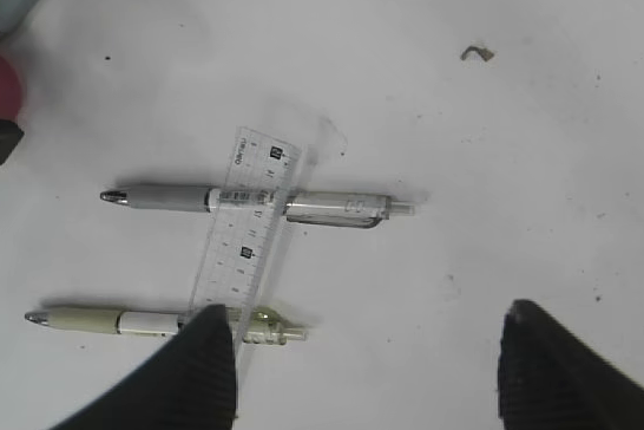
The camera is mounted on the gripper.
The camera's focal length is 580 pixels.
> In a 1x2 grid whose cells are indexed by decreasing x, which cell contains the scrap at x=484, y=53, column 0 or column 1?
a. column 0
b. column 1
a
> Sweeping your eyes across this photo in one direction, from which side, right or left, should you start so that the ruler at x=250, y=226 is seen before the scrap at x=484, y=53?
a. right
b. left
b
